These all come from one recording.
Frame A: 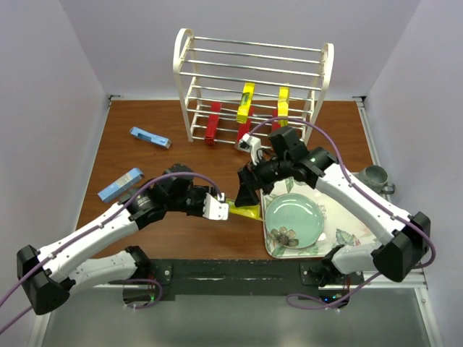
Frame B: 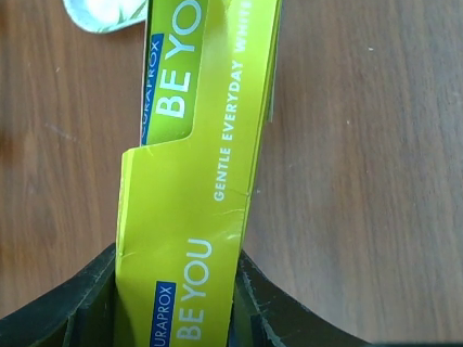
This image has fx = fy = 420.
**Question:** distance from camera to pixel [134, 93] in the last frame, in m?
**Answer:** 0.350

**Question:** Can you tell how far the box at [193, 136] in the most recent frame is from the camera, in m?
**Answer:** 0.106

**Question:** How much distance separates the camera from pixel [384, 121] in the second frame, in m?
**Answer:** 0.282

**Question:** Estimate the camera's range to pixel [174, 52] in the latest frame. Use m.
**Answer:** 0.111

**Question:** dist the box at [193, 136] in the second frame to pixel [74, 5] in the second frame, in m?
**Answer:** 0.307

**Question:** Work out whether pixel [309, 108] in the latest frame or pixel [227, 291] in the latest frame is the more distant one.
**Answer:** pixel [309, 108] in the latest frame

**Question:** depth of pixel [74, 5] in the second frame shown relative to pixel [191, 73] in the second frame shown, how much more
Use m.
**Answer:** 0.244

